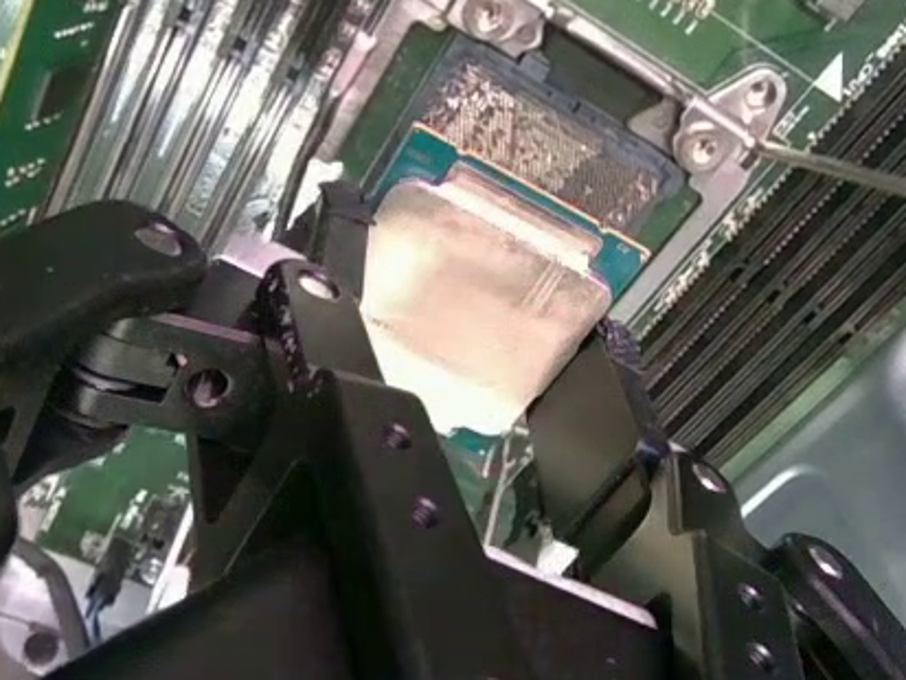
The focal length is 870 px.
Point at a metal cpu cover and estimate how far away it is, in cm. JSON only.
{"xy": [483, 292], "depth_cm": 14.4}
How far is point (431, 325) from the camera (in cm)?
14.5
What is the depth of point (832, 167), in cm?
15.0
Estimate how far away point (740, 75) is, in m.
0.15
